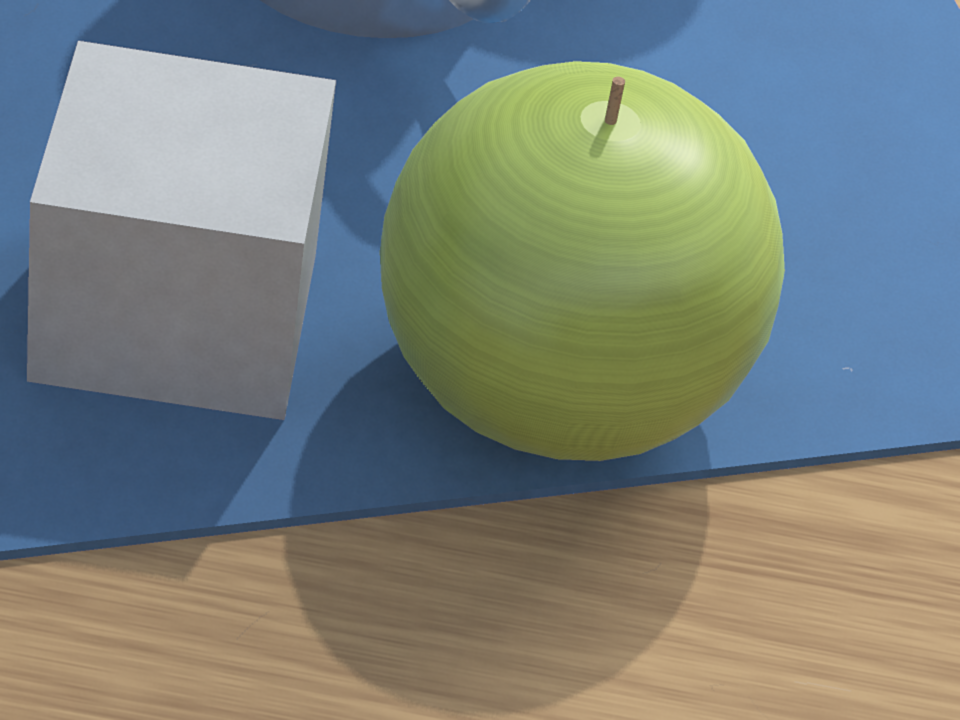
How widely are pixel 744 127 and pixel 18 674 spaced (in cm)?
23.3

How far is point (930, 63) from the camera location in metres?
0.703

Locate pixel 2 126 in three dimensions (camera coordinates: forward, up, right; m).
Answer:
(0.644, 0.053, -0.108)

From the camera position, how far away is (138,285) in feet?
1.863

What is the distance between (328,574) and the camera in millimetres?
568

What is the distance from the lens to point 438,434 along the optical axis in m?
0.594

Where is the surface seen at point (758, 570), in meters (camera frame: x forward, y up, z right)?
(0.583, -0.043, 0.057)

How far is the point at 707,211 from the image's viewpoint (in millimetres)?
549

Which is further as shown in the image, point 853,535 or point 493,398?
point 853,535

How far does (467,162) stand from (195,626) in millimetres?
105

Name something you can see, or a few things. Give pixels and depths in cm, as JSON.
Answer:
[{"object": "block", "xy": [176, 229], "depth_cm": 55.6}]

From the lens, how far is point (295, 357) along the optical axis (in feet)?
1.967

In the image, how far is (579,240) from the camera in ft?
1.774

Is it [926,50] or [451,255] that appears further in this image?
[926,50]

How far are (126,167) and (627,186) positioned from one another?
0.330 feet

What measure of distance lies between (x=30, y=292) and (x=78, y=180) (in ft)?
0.089

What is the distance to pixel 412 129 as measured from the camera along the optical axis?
66.1cm
